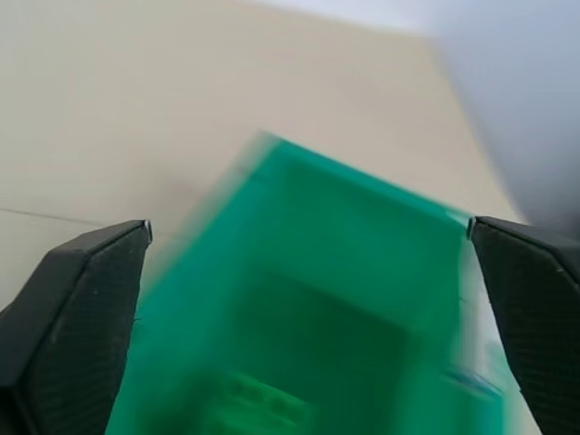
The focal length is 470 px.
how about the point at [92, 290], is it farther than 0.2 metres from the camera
No.
